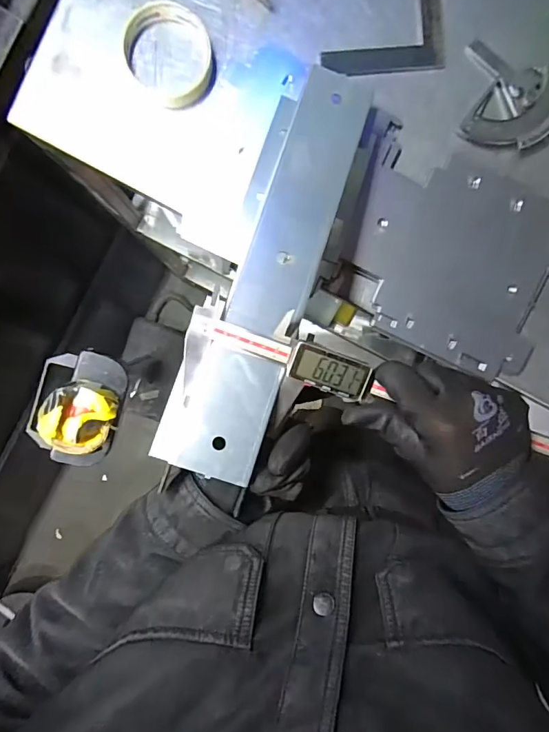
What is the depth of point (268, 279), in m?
0.333
